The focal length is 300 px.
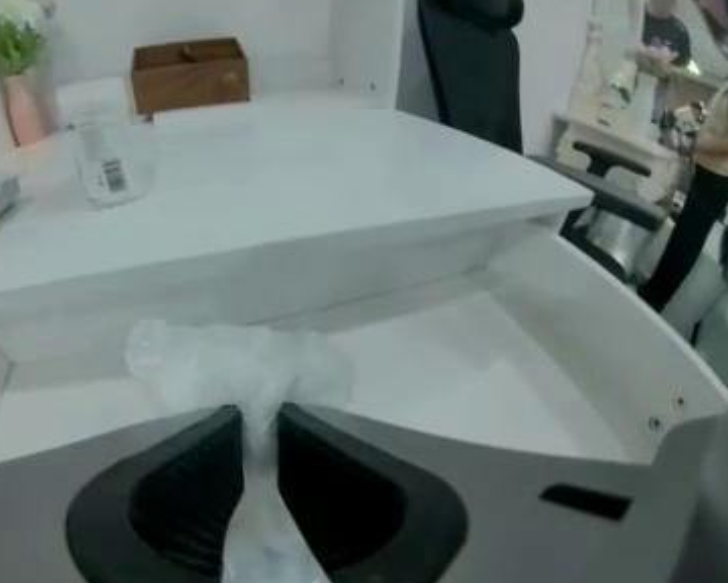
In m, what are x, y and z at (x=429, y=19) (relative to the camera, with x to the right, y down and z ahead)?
(0.178, -0.547, 0.517)

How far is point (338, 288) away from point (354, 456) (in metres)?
0.215

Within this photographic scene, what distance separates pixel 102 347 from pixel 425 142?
1.276 feet

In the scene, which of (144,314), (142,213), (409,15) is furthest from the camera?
(409,15)

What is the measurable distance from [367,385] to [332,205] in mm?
145

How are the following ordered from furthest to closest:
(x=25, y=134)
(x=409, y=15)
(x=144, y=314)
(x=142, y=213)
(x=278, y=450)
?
(x=409, y=15)
(x=25, y=134)
(x=144, y=314)
(x=142, y=213)
(x=278, y=450)

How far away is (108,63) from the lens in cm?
35.5

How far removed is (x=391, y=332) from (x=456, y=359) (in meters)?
0.062

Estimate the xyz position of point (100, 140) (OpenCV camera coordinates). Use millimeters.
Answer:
(-148, -89, 119)

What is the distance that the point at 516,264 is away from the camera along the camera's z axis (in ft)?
1.186

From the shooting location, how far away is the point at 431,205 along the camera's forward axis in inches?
7.77

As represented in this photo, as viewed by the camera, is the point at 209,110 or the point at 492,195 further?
the point at 209,110

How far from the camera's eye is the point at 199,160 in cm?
21.9

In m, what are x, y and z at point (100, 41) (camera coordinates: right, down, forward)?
(-0.465, -0.491, 0.320)

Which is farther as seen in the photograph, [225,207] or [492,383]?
[492,383]

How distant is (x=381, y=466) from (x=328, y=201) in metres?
0.148

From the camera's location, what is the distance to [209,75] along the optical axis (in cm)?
36.9

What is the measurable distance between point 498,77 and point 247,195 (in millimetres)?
866

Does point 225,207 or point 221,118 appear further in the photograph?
point 221,118

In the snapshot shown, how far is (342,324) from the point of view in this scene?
28.5 centimetres

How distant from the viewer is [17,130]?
253 millimetres

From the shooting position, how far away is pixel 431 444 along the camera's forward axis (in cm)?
8.6

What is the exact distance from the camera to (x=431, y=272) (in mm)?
342
